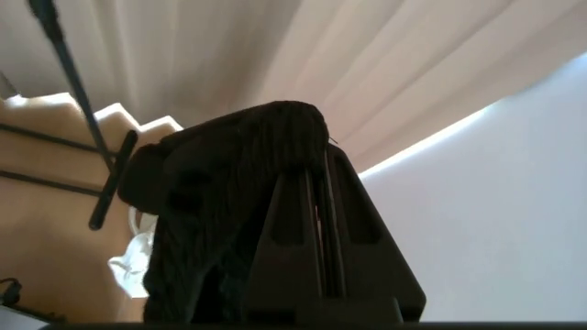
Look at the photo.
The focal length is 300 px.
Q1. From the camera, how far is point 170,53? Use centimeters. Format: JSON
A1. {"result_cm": 84.3}

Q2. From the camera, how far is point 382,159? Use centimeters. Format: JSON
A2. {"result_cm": 131.4}

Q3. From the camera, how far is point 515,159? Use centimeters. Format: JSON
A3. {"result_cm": 80.5}

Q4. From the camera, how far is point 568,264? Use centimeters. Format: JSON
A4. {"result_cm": 65.8}

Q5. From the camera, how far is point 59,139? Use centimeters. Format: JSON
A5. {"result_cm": 109.9}

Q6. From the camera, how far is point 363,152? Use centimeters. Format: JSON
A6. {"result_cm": 128.5}

